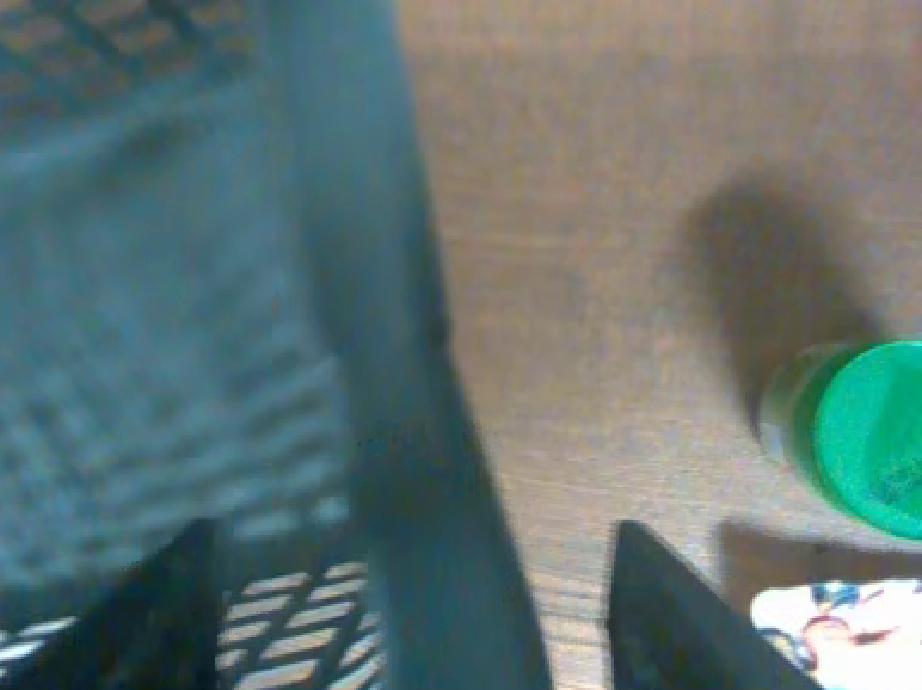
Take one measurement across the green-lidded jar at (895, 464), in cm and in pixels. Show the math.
True size ≈ 6.2 cm
Opposite edges: (895, 342), (895, 533)
Size in pixels = 533 - 342 = 191 px
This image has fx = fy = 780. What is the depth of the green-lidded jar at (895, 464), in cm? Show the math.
Depth = focal length * true size / size in pixels = 780 * 6.2 / 191 = 25.3 cm
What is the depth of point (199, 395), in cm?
36.3
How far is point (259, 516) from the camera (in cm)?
35.0
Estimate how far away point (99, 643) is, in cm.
6.5
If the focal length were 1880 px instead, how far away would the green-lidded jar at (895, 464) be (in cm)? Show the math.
Depth = focal length * true size / size in pixels = 1880 * 6.2 / 191 = 61.0 cm
